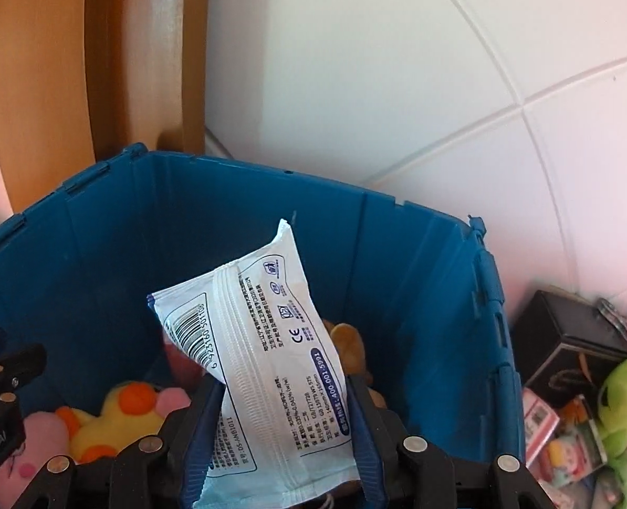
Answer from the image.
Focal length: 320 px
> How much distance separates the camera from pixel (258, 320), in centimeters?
Pixel (258, 320) sits about 11.1 centimeters away.
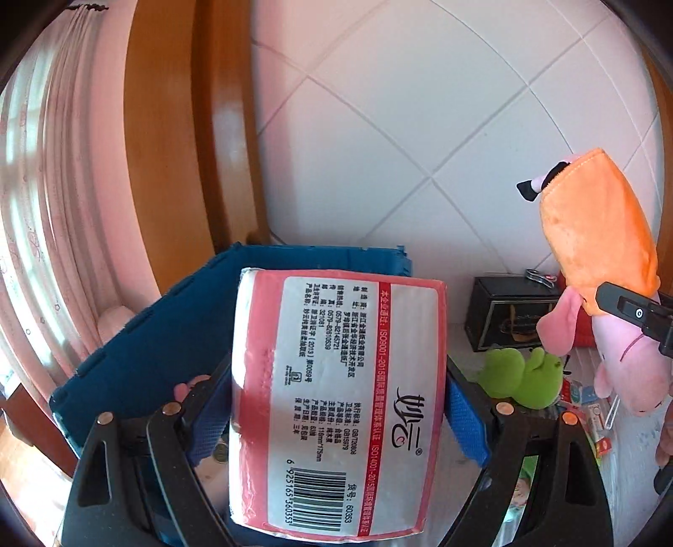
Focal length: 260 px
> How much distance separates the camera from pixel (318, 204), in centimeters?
Pixel (318, 204) sits about 68.9 centimeters away.
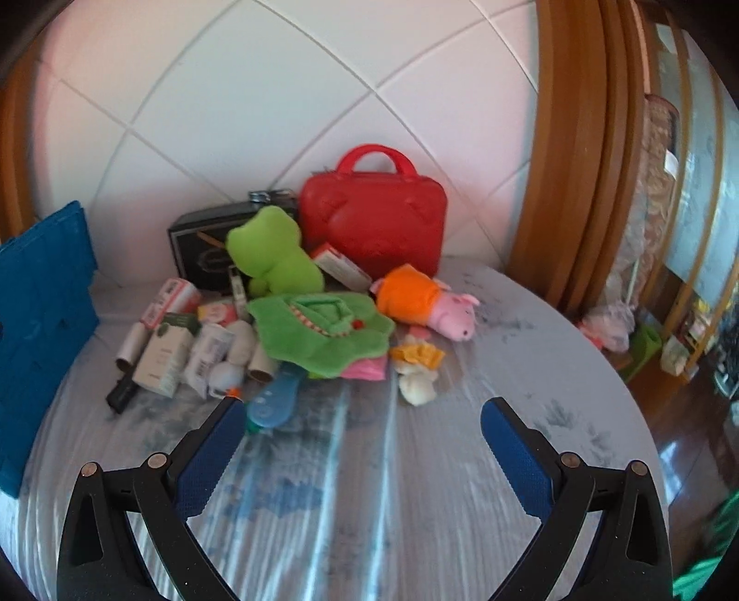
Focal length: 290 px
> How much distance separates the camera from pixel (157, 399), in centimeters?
Pixel (157, 399) sits about 34.2 centimeters away.
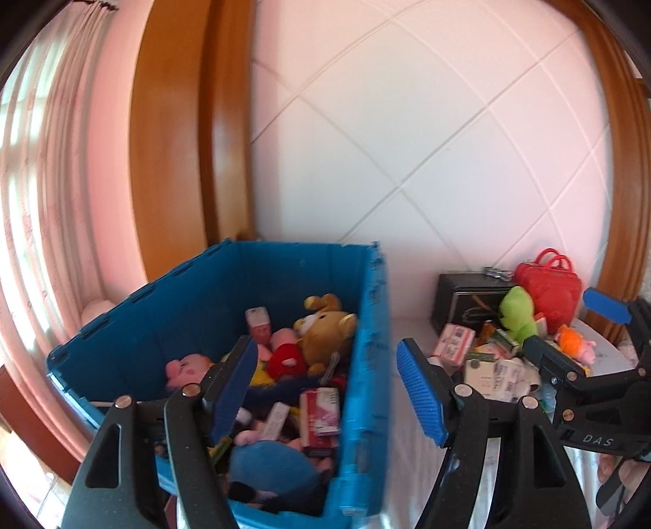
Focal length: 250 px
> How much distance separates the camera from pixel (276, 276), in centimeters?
Pixel (276, 276) sits about 64.7 centimeters away.
